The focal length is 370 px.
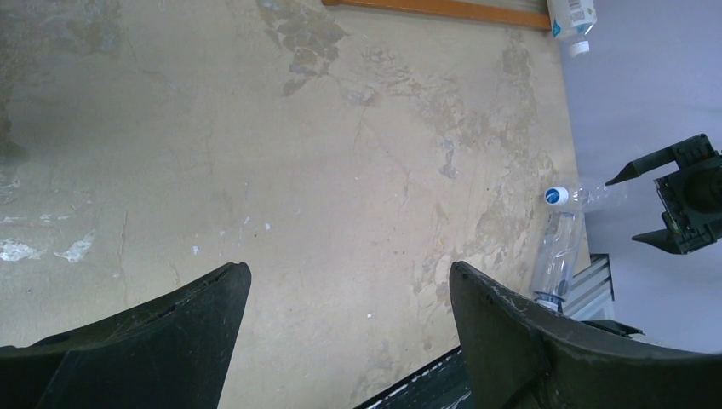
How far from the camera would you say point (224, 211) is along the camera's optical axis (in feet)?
1.163

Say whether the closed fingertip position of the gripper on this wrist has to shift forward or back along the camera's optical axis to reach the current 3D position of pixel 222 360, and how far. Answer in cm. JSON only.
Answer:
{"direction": "back", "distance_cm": 2.8}

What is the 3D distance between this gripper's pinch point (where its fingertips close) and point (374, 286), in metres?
0.307

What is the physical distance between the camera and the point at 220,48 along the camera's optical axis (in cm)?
35.8

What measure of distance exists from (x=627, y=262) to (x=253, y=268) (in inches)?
29.03

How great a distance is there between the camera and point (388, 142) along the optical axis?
46.5 cm

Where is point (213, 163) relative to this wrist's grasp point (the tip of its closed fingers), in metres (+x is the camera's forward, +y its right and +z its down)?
(0.202, -0.139, -0.067)

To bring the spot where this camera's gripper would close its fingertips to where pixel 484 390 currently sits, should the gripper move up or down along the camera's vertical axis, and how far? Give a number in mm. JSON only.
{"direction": "down", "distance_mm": 29}

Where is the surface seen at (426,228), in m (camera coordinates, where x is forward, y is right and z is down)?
(0.496, 0.082, 0.027)

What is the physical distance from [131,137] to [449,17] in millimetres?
447

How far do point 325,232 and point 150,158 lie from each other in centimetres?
18.6

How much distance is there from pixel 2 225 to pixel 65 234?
37mm

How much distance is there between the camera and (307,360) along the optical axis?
0.396 meters

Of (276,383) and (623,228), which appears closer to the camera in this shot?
(276,383)

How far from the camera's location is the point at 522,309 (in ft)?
0.304

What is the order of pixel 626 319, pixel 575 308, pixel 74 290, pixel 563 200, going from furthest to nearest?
pixel 626 319
pixel 575 308
pixel 563 200
pixel 74 290

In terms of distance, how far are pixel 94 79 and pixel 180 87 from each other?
0.215 feet

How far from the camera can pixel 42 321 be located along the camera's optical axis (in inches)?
10.98

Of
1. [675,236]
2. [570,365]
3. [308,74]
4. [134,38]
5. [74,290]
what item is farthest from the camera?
[675,236]

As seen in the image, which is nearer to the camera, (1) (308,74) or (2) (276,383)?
(2) (276,383)

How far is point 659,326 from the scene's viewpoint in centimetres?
70.3

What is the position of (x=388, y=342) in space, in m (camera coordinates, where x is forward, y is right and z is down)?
(0.455, 0.028, 0.167)

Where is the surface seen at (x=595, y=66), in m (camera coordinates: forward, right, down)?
(0.683, 0.432, -0.266)

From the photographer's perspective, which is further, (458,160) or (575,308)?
(575,308)

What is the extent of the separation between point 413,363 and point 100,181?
1.310 feet

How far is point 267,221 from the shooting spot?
1.238 ft

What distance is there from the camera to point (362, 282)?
437 mm
